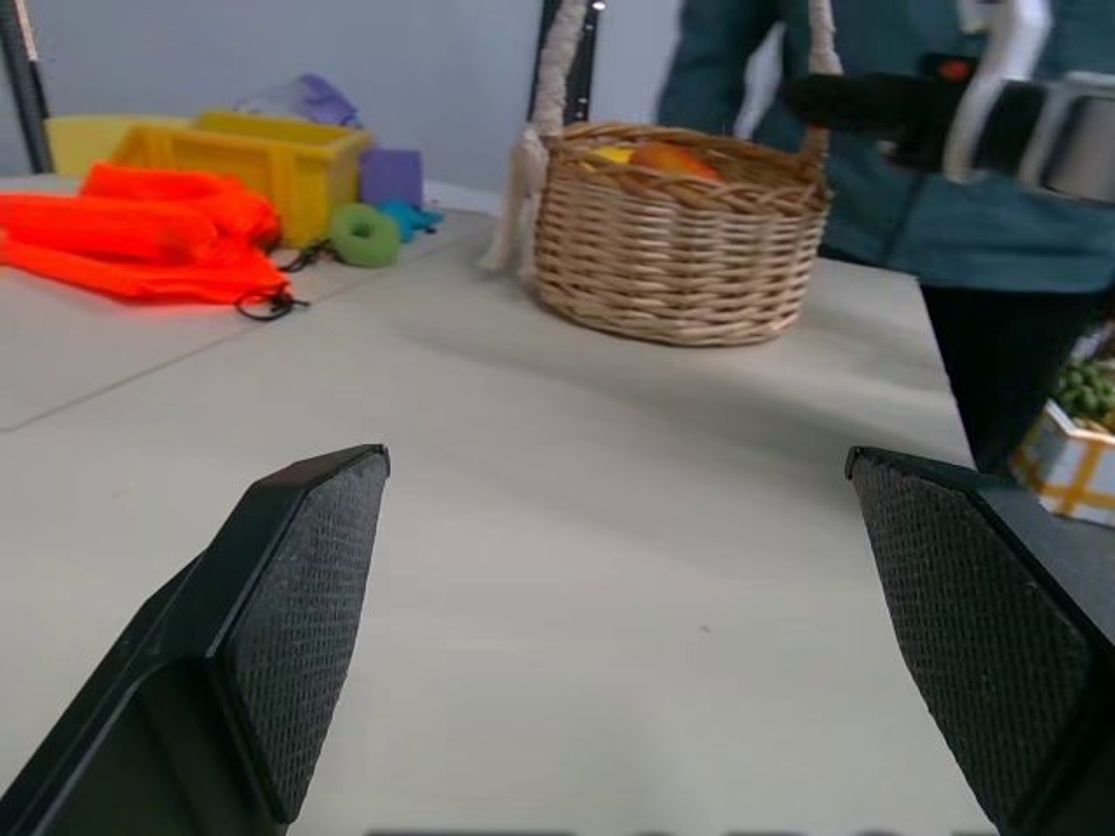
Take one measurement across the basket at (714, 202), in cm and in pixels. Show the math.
True span ~ 20.7 cm
Edges: (522, 144), (822, 235)
Apparent span = sqrt((822 - 522)**2 + (235 - 144)**2) = 313 px
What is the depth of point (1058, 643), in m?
0.06
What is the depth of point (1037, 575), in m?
0.06
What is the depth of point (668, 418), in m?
0.35
